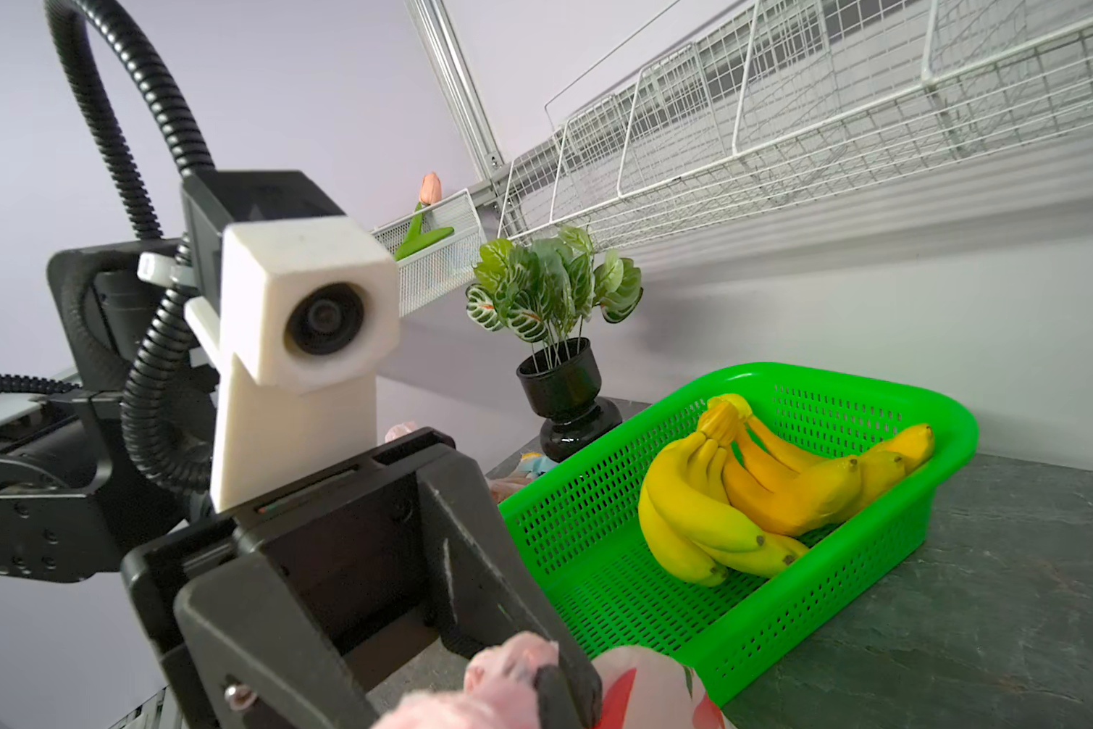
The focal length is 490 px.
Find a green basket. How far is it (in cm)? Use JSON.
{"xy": [878, 572], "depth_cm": 35.2}
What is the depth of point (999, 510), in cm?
37.3
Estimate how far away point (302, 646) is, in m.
0.10
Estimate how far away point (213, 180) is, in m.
0.10
